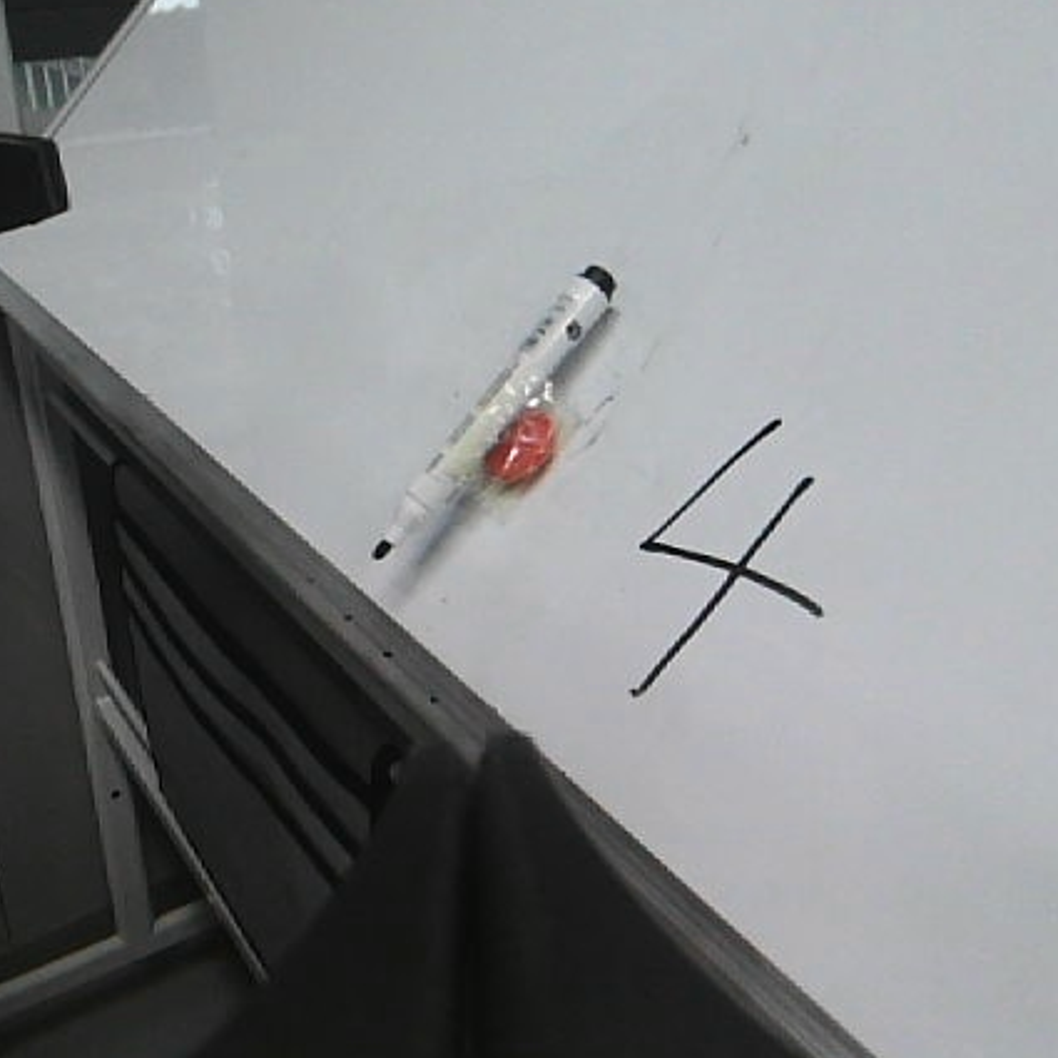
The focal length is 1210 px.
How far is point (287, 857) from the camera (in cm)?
61.1
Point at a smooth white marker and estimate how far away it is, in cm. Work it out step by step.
Position in the image: (568, 324)
Edge pixels: (383, 556), (606, 275)
Size in the image = sqrt((606 - 383)**2 + (556 - 275)**2) = 359 px
True size ~ 13.4 cm
Depth = focal length * true size / size in the image = 1210 * 13.4 / 359 = 45.2 cm
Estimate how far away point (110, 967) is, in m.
1.382
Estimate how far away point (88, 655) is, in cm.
117.0
